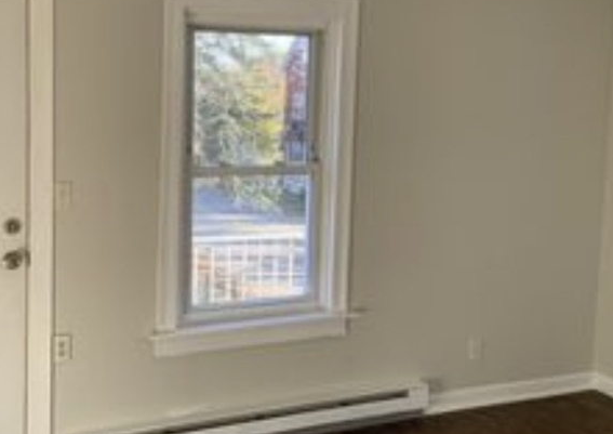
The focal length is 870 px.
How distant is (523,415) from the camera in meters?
4.36

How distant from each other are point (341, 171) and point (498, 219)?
3.08ft

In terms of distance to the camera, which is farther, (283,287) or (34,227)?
(283,287)

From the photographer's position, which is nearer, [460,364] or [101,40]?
[101,40]

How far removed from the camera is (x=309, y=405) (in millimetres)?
3909

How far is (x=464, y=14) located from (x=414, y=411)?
73.9 inches

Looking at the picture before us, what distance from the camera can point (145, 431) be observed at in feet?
11.6

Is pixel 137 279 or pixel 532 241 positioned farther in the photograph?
pixel 532 241

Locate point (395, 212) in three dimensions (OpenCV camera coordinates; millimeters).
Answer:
(408, -21, 4051)

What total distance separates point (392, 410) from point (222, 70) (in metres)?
1.74

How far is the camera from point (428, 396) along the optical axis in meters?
4.21

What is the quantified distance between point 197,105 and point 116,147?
0.43 meters

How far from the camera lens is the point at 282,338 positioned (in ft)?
12.7

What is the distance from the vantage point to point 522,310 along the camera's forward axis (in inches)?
176

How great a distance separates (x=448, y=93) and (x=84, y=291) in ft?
6.20

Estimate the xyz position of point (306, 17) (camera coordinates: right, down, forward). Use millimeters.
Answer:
(-1, -852, 3697)

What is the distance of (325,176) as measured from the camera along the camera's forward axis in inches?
154

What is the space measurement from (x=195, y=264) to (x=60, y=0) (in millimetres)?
1254

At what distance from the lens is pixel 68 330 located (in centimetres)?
341

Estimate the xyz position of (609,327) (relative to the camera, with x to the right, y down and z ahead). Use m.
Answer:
(1.58, 0.57, 4.66)

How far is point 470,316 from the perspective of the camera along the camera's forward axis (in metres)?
4.34
